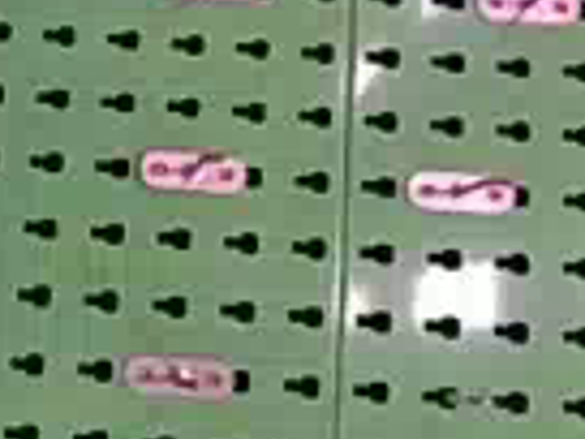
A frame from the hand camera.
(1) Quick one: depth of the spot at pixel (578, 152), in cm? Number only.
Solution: 74.3
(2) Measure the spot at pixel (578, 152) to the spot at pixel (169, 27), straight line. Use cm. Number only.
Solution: 32.2
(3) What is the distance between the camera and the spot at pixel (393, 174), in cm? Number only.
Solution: 72.1
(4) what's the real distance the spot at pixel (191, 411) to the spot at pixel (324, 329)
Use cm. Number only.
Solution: 11.4
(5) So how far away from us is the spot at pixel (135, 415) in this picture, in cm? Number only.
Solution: 67.5
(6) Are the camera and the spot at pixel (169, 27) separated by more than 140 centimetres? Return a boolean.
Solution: false
